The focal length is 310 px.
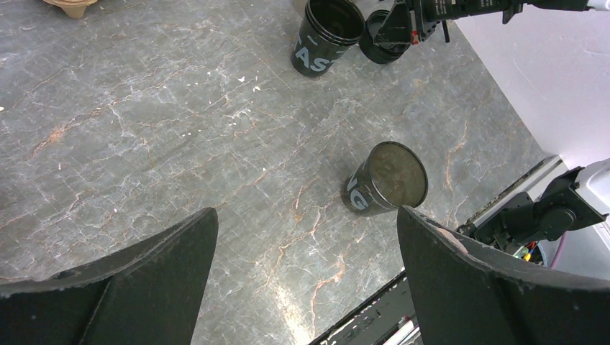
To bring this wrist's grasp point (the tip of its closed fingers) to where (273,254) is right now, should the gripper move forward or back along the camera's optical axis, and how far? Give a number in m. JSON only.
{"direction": "forward", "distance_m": 0.228}

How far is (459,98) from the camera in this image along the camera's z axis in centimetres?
64.9

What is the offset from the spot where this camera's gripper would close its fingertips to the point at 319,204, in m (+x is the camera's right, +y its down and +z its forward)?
(0.016, 0.024, 0.278)

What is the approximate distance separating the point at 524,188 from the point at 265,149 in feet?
1.759

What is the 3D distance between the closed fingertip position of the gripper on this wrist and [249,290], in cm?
24.2

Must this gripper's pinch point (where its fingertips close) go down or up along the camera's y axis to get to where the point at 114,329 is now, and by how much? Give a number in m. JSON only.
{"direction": "down", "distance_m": 0.017}

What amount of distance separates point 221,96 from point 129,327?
1.273 ft

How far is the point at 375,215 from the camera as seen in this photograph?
0.425 m

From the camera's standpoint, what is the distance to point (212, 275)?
1.123ft

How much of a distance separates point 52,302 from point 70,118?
0.373 meters

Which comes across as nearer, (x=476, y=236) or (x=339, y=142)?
(x=339, y=142)

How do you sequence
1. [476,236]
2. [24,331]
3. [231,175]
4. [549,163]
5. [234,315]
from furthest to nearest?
[549,163] → [476,236] → [231,175] → [234,315] → [24,331]

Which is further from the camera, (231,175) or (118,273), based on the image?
(231,175)

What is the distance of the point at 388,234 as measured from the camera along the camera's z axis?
1.490 feet

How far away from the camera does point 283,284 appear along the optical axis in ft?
1.210

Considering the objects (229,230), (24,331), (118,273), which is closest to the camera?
(24,331)

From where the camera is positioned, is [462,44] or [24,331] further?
[462,44]

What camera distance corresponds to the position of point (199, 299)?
0.407ft

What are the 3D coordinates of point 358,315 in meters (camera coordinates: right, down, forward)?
(0.062, 0.180, 0.392)

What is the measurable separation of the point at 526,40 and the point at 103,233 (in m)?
0.869

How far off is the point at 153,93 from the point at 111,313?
1.248 feet

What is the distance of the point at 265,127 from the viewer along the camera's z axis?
0.437 metres

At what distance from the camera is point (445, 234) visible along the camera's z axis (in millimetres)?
103

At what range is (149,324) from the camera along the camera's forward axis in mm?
85

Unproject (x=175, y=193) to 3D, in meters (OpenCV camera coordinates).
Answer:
(-0.155, 0.023, 0.358)

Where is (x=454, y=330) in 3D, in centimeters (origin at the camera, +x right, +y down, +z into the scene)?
(4.2, 4.6, 9.0)

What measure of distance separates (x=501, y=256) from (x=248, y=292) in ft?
1.022
